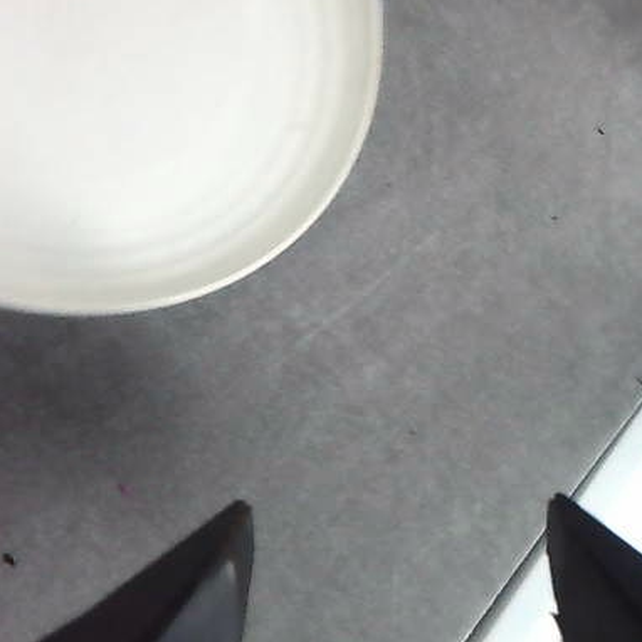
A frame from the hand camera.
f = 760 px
Input: For the tool to point directly at the white plate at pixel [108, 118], does it move up or down in the camera picture?
A: down B: up
Output: B
Input: Does the white plate sit on the left-hand side of the gripper in this picture?
A: No B: Yes
Output: B
Input: What's the forward offset of the white plate from the fingertips along the tool axis?
A: 0.18 m B: 0.40 m
Output: A
